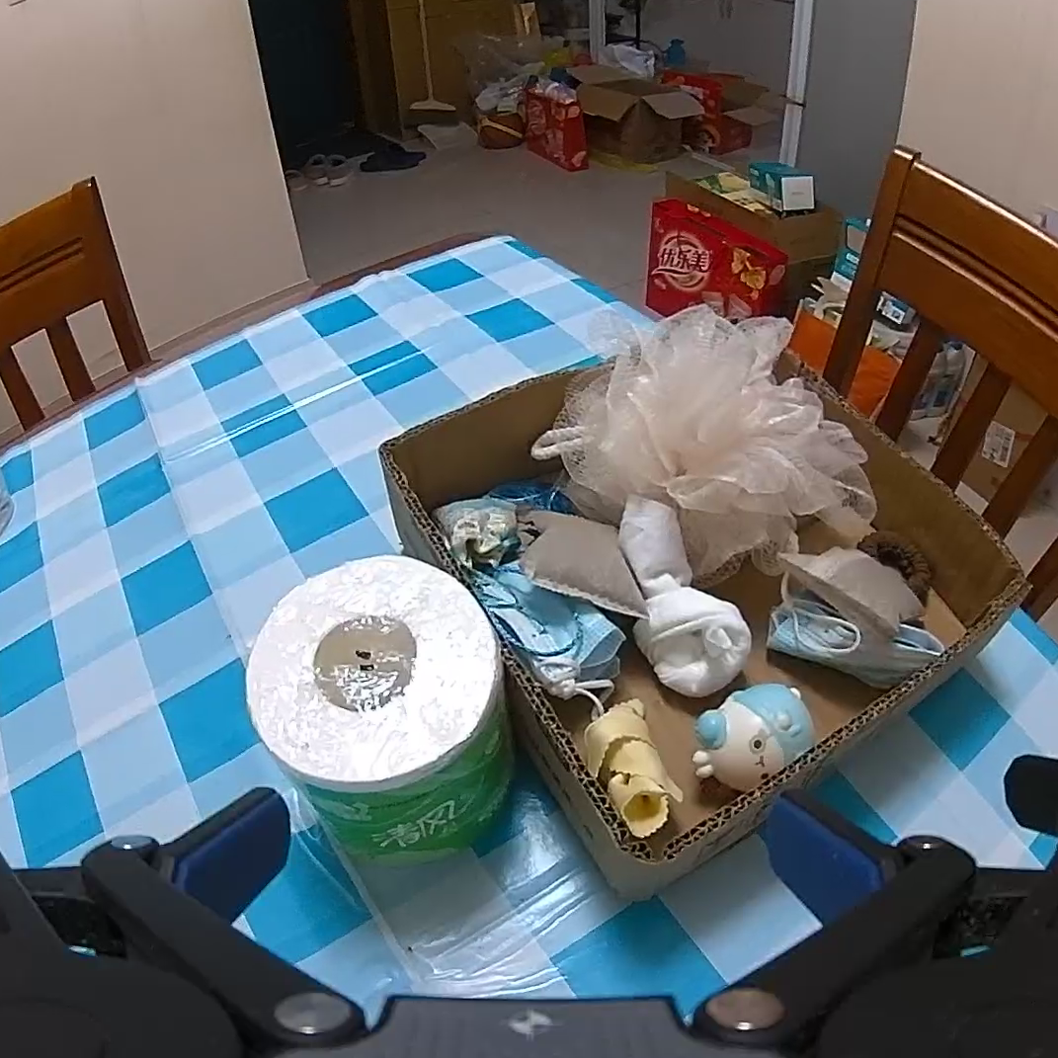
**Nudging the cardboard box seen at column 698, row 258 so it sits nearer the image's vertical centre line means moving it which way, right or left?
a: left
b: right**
a

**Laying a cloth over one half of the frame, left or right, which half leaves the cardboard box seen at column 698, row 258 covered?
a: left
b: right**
b

